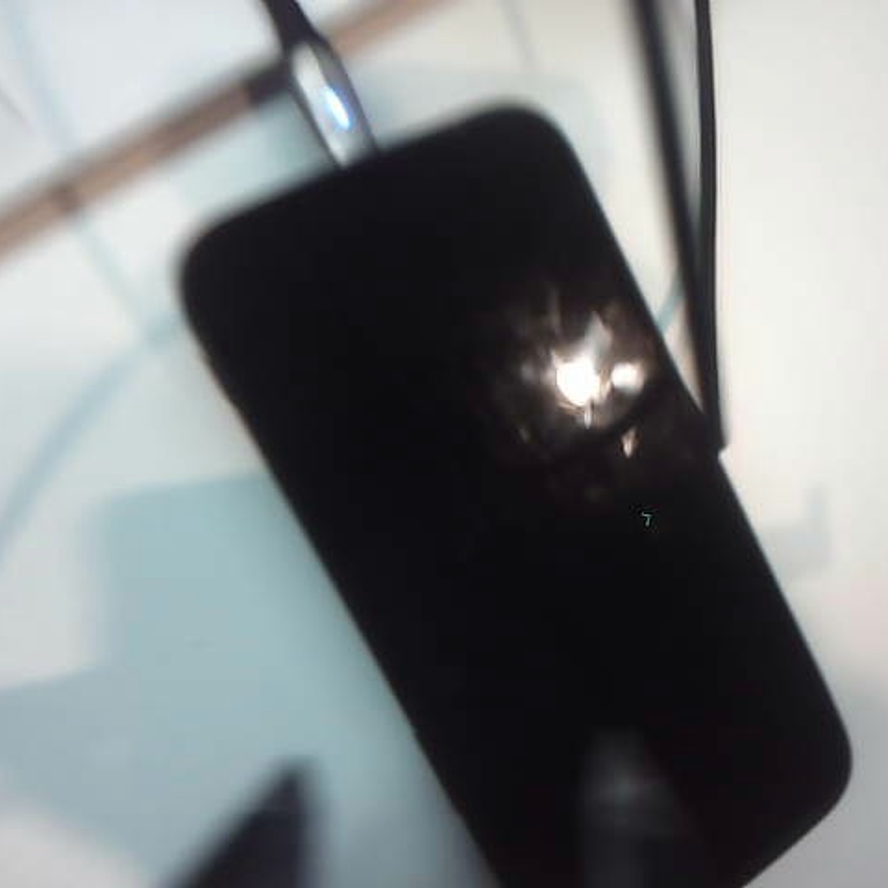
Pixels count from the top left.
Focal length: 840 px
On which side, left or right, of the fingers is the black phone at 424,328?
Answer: Left, no doubt.
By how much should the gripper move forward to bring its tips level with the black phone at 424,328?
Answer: Close to 7.9 centimeters.
